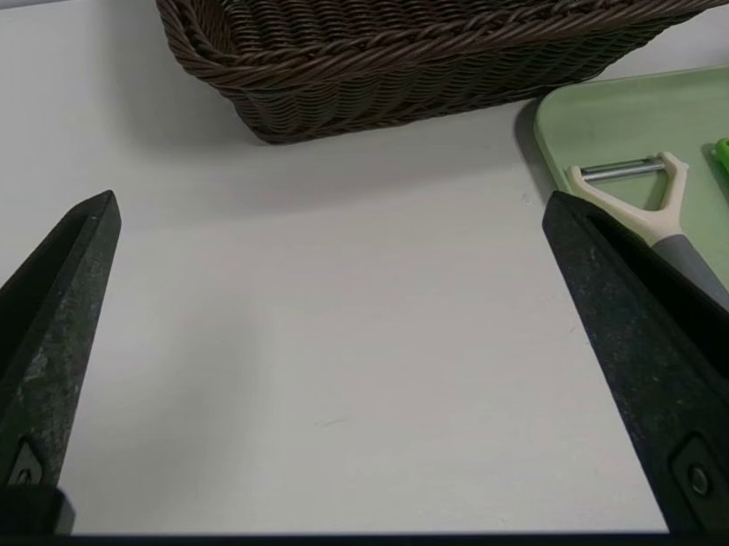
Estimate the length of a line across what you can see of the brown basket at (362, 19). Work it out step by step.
Physical span ≈ 25.2 cm
Edges: (164, 26), (667, 26)
Span in the image = 667 - 164 = 503 px
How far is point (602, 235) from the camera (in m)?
0.100
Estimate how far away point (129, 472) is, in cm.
26.5
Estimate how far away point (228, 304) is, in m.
0.305
